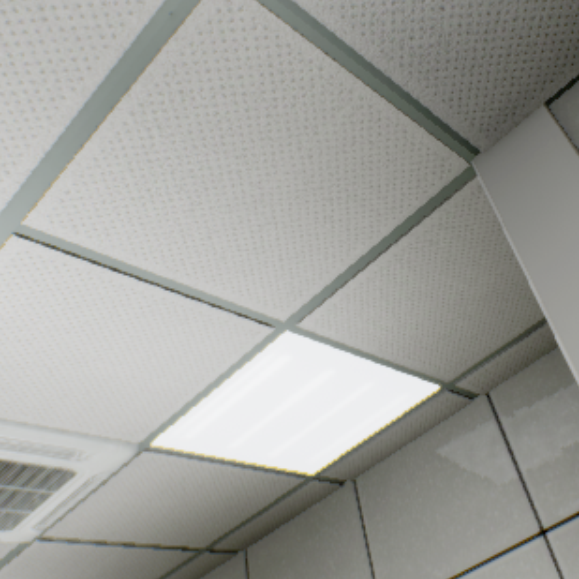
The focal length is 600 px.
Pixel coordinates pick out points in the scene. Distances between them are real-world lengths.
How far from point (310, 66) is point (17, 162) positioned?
2.63ft

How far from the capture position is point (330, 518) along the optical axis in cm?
366

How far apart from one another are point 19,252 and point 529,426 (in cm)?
222

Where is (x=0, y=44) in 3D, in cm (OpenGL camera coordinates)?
(-63, 56, -144)

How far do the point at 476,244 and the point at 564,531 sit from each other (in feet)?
4.35

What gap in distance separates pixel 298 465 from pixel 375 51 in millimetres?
2418

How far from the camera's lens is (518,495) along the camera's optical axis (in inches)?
108

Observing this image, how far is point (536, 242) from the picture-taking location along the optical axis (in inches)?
60.2

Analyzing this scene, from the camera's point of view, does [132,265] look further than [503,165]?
Yes

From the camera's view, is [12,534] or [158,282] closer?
[158,282]

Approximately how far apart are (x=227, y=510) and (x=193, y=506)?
0.21m

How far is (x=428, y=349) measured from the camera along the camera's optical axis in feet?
8.68

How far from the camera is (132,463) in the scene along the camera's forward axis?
10.1 ft

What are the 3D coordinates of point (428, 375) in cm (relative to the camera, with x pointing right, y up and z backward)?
(67, -40, -285)

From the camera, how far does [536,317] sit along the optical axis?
256 centimetres

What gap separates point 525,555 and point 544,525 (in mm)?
153

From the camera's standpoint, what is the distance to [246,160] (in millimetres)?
1745

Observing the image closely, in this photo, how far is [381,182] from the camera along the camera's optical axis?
185cm

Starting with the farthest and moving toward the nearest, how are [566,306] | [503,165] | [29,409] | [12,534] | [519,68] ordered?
[12,534], [29,409], [503,165], [519,68], [566,306]

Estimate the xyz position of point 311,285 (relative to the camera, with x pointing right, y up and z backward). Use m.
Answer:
(0.10, 0.02, -2.22)

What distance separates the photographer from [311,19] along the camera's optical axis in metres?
1.43

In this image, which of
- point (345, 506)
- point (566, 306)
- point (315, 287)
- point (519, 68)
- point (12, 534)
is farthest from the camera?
point (345, 506)

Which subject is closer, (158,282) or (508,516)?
(158,282)
